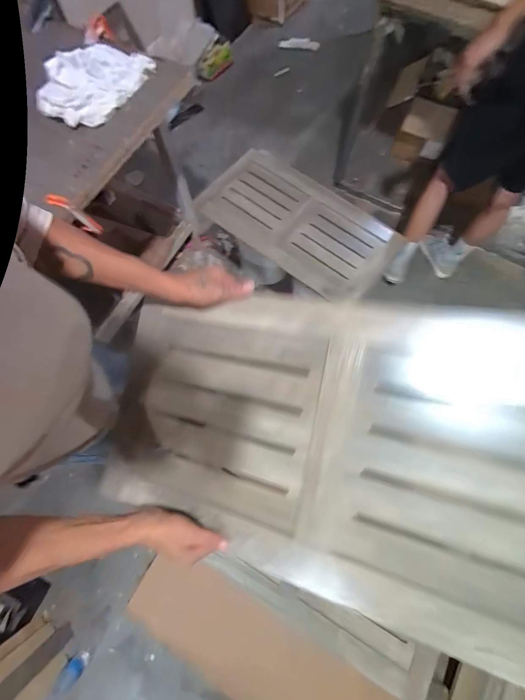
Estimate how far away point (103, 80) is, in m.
0.806
